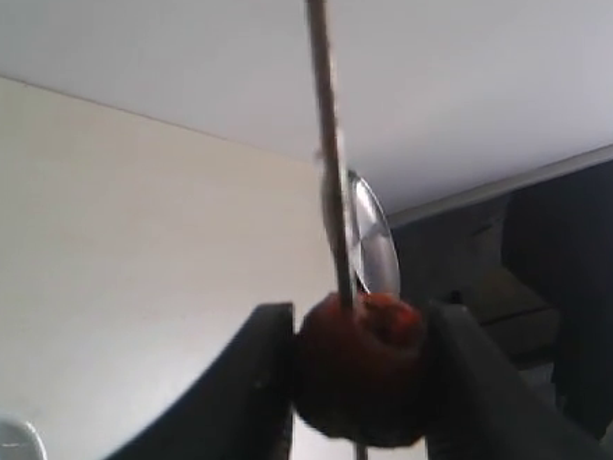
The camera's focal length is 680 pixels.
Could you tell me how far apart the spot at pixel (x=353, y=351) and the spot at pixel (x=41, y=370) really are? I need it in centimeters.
33.6 centimeters
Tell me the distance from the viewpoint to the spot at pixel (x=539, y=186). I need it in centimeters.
157.9 centimeters
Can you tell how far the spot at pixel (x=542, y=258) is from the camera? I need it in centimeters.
160.4 centimeters
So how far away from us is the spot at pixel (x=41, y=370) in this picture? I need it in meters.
0.400 meters
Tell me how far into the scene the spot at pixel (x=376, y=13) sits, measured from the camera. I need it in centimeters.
47.6 centimeters
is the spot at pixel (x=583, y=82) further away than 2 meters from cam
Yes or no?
no
